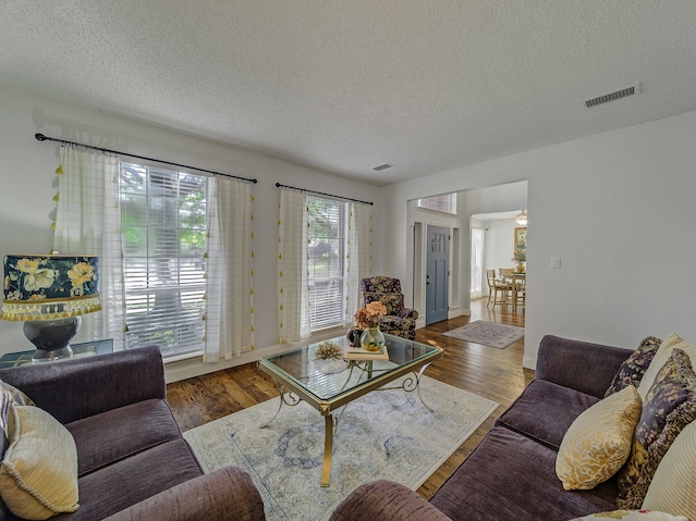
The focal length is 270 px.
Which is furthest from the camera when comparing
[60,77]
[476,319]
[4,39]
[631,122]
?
[476,319]

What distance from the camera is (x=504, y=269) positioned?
7.99m

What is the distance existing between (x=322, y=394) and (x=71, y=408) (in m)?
1.30

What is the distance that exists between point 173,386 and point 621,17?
4.23 m

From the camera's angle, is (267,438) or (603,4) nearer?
(603,4)

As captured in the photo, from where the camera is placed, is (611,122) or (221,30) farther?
(611,122)

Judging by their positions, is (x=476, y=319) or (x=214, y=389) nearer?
(x=214, y=389)

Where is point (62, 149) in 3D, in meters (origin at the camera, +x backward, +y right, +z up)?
(-2.24, -2.34, 0.91)

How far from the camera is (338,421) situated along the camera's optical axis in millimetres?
2105

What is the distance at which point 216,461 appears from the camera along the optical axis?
1726 mm

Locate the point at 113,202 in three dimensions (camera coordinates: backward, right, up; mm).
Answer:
(-2441, -2090, 515)

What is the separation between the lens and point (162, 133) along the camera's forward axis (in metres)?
2.72

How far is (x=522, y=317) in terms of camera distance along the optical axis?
5839mm

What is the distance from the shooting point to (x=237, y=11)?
1.41m

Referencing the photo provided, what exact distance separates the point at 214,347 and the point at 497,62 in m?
3.49

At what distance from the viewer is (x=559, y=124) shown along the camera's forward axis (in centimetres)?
258

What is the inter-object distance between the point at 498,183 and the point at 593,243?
1.21m

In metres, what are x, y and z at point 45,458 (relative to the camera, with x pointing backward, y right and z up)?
(-0.90, -1.00, -0.65)

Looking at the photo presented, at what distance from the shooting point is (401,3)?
1.36m

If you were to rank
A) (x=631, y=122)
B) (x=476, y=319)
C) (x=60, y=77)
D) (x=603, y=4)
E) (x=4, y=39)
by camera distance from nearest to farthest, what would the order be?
(x=603, y=4)
(x=4, y=39)
(x=60, y=77)
(x=631, y=122)
(x=476, y=319)

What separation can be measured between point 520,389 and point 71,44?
14.2 ft

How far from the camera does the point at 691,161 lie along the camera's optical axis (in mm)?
2347

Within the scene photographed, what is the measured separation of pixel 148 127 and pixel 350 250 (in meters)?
2.85
